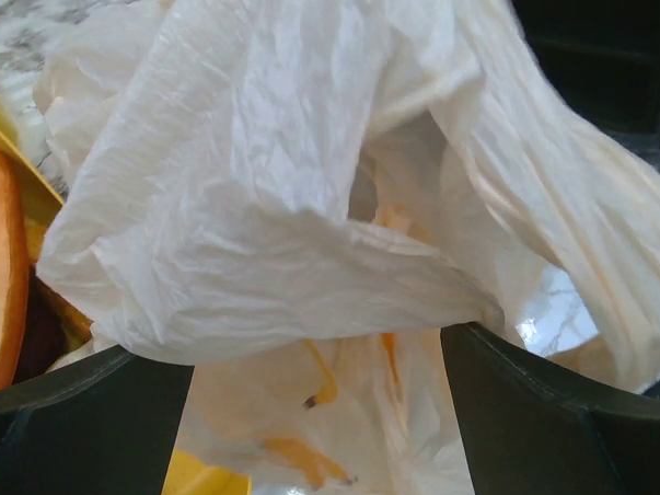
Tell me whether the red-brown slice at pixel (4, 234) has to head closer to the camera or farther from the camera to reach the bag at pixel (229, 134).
Closer.
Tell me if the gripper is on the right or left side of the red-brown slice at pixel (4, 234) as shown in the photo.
Right.
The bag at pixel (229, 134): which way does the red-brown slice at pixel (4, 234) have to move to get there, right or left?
Right.
